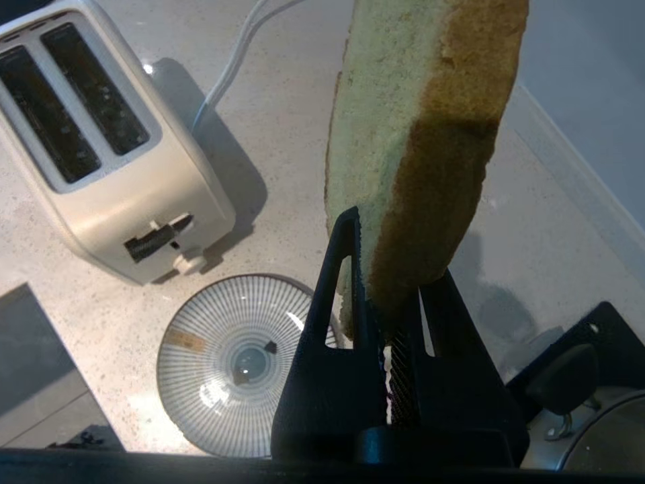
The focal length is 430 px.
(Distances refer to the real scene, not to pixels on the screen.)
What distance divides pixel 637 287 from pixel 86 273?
612 mm

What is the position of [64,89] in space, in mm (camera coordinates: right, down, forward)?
(-199, -117, 337)

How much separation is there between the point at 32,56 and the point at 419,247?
39.1 cm

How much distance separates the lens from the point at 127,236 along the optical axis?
0.335m

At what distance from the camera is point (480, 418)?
0.238ft

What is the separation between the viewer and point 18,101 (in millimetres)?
332

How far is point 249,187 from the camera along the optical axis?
0.499 metres

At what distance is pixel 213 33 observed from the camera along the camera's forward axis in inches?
22.03

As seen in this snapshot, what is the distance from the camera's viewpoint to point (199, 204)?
35.8 centimetres

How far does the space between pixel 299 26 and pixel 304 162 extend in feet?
0.654

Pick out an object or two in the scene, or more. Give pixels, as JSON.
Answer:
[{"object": "bread", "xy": [416, 134]}]

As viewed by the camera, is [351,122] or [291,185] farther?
[291,185]

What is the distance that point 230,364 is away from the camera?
17.17 inches

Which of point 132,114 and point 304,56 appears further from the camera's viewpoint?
point 304,56

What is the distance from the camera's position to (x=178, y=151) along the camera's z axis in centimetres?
32.8

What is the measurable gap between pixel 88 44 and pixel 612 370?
1.930 feet

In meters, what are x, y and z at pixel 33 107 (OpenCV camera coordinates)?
(-0.218, -0.101, 0.331)

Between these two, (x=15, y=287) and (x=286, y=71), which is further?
(x=286, y=71)
